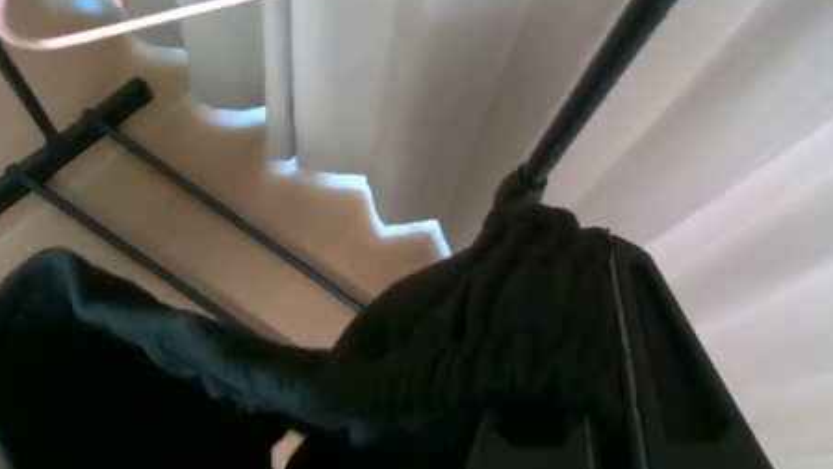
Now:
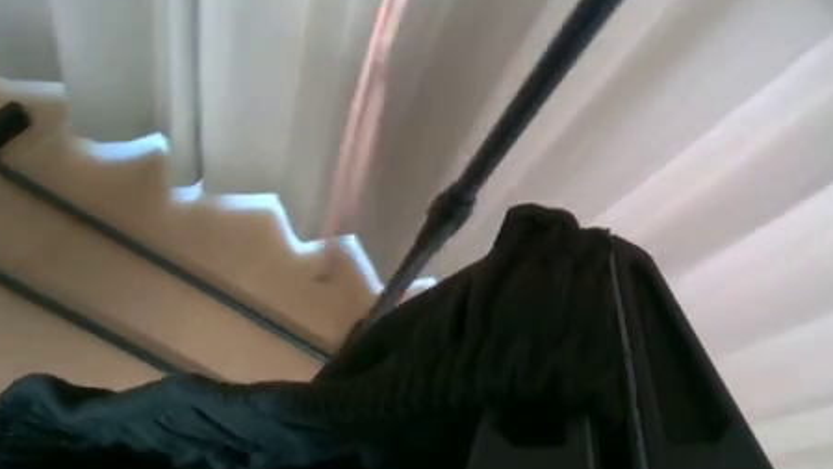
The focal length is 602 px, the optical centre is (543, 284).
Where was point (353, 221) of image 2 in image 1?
[434, 206]
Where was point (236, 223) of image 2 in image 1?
[327, 201]
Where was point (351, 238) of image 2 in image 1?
[433, 223]
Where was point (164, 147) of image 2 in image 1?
[265, 121]
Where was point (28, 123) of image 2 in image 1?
[150, 97]
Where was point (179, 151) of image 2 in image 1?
[274, 127]
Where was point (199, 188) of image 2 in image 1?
[294, 163]
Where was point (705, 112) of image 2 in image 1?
[822, 97]
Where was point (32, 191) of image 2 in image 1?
[147, 161]
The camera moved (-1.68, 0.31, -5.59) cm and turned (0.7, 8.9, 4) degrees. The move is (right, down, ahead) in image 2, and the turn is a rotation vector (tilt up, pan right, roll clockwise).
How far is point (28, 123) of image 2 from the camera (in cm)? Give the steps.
Same point in image 1: (150, 97)
Lens distortion: too large to triangulate
Depth by eye ≈ 106.1 cm
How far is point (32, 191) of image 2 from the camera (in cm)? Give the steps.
Same point in image 1: (147, 161)
Lens distortion: too large to triangulate
Depth by eye ≈ 102.4 cm
